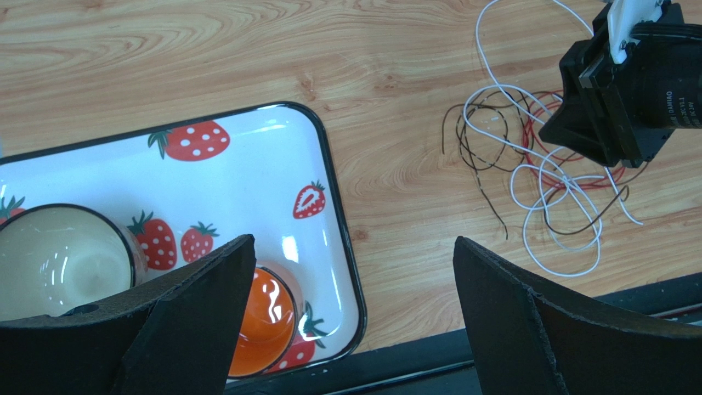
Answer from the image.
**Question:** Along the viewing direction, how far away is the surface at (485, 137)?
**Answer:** About 392 mm.

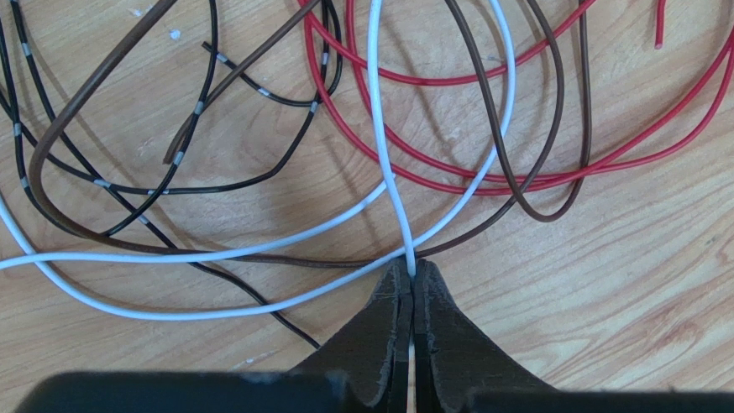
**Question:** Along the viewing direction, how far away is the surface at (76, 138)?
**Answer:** About 142 mm.

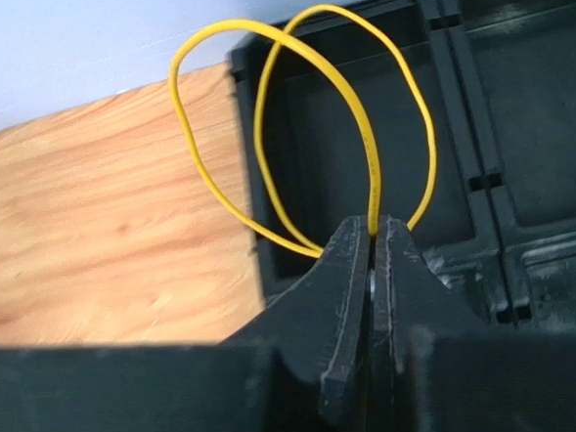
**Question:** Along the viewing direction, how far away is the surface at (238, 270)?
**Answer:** About 418 mm.

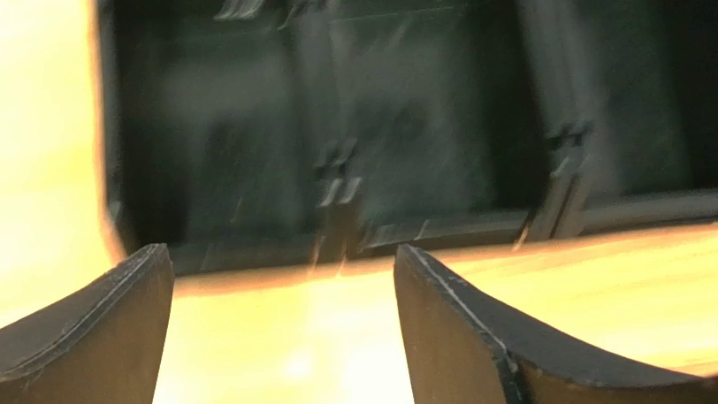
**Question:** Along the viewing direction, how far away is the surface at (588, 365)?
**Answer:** About 74 mm.

